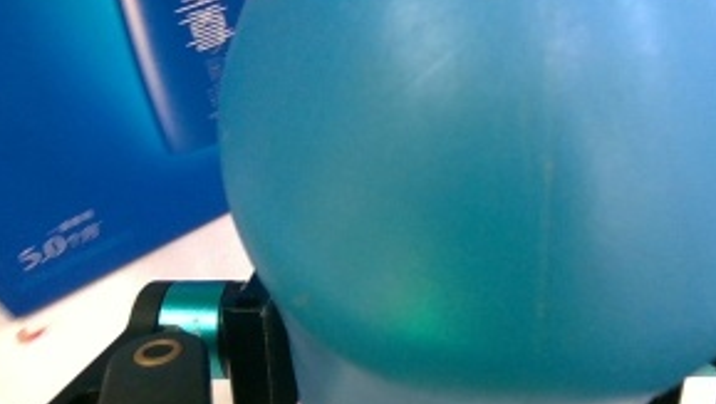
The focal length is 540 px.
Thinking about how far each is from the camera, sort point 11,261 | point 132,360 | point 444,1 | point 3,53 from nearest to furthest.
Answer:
point 444,1, point 132,360, point 3,53, point 11,261

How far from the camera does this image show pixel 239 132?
0.200 feet

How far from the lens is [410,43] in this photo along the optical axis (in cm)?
4.9

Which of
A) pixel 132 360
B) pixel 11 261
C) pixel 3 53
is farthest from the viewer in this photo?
pixel 11 261

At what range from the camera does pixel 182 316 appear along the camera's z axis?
82mm

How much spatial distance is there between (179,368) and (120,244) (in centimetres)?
20.4

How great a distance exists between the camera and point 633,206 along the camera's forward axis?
5.0cm

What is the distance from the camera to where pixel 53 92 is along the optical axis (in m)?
0.198

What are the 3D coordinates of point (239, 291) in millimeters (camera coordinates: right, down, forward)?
(-19, 14, 86)

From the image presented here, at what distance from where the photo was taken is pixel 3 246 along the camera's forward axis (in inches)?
8.65

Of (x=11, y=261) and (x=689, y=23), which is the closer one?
(x=689, y=23)

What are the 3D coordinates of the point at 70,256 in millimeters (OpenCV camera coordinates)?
(-126, 24, 239)

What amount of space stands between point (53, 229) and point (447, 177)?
224 mm

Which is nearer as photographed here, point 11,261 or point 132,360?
point 132,360

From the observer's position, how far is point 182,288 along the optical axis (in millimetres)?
87

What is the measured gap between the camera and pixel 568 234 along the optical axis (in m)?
0.050

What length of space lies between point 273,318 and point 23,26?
15.8 cm

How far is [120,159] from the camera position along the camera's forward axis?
0.227 meters

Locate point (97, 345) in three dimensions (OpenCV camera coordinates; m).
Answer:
(-0.111, 0.062, 0.232)

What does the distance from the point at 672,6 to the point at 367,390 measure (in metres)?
0.050

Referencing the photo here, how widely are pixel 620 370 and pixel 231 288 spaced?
0.057 m

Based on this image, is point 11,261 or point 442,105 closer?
point 442,105
